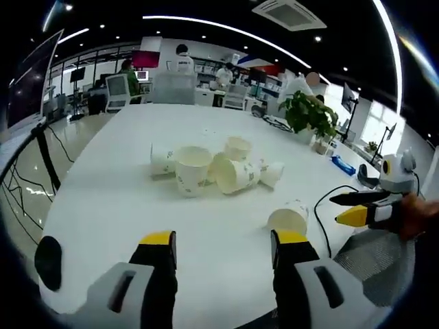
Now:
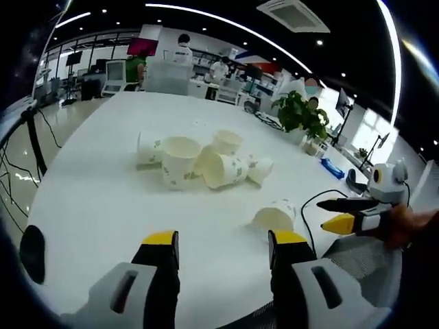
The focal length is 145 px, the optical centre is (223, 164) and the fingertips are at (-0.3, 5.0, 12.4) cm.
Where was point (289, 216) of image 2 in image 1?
[301, 216]
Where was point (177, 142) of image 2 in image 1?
[188, 152]
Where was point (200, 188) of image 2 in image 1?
[215, 194]
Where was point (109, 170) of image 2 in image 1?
[123, 182]
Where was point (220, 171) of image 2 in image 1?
[233, 176]
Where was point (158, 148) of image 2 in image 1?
[170, 158]
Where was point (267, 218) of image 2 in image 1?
[281, 219]
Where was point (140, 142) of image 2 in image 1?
[153, 154]
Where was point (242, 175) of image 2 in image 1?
[254, 179]
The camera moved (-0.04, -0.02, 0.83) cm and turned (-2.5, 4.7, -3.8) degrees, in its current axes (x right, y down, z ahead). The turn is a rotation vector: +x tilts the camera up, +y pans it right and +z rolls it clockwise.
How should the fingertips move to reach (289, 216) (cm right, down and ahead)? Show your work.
Same point in image 1: (301, 216)
Lens distortion: too large to triangulate
Depth ≈ 20.0 cm
Right of the camera ≈ 10.3 cm
Down from the camera ≈ 8.2 cm
From the fingertips = (right, down, depth) - fingertips = (10.3, 8.2, 20.0) - (-0.3, 5.0, 12.4) = (10.6, 3.2, 7.6) cm
Between the fingers? no
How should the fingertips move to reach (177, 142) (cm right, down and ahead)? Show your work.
Same point in image 1: (188, 152)
Lens distortion: small
Without the rotation = (188, 152) rotated by (2.5, -4.7, 3.8) degrees = (176, 142)
Disparity in x = 176 - 177 = -1 px, too small to triangulate
Depth ≈ 26.6 cm
Right of the camera ≈ -8.7 cm
Down from the camera ≈ -4.2 cm
From the fingertips = (right, down, depth) - fingertips = (-8.7, -4.2, 26.6) - (-0.3, 5.0, 12.4) = (-8.4, -9.2, 14.2) cm
Between the fingers? no
